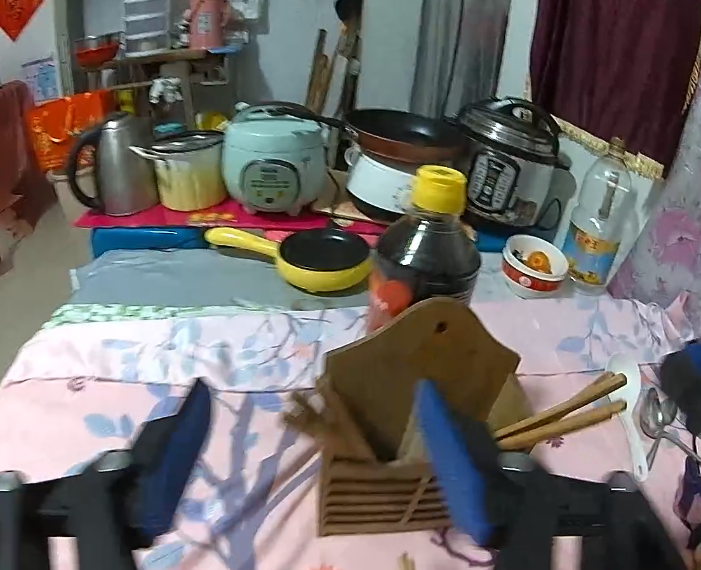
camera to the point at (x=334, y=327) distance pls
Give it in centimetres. 49.7 centimetres
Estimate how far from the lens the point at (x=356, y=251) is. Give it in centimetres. 62.5 centimetres
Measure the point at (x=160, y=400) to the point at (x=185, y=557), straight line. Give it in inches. 7.2 inches
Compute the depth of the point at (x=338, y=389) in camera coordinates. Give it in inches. 10.4 inches
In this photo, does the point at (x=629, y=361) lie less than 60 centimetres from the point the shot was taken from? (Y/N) Y
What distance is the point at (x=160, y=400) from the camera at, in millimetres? 373 millimetres
